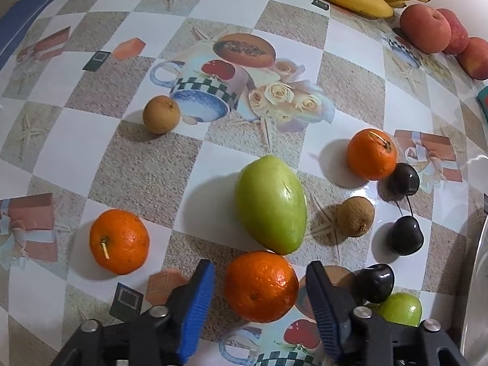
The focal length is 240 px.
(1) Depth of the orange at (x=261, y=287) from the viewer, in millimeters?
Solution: Depth: 109mm.
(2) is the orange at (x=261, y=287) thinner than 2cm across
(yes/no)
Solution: no
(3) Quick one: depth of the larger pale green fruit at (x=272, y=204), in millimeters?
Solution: Estimated at 116mm.
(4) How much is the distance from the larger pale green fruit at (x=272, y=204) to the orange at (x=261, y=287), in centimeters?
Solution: 4.0cm or so.
